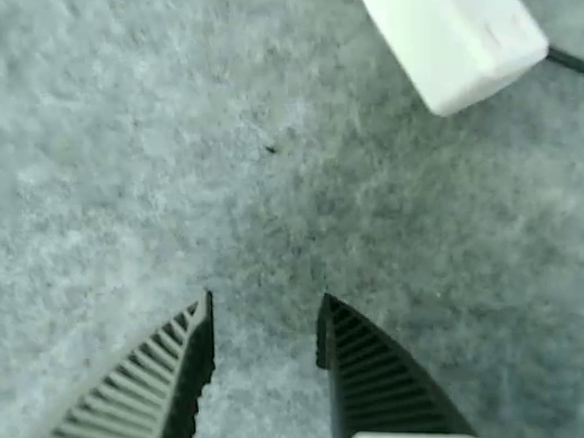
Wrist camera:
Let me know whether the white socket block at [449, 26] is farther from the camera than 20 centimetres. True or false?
False.
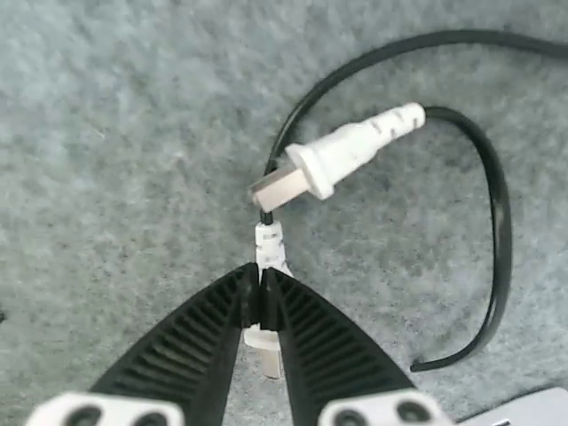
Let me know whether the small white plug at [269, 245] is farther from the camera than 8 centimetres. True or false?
True.
